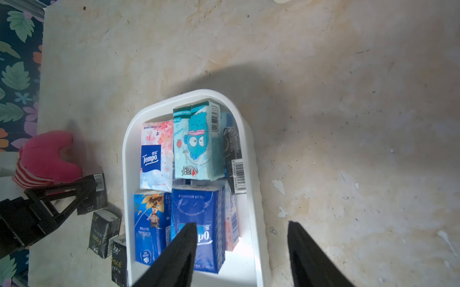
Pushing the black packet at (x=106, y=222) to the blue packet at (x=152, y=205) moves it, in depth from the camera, closer
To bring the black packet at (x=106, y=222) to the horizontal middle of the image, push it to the right.
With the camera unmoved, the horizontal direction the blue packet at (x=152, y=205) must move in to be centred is right.
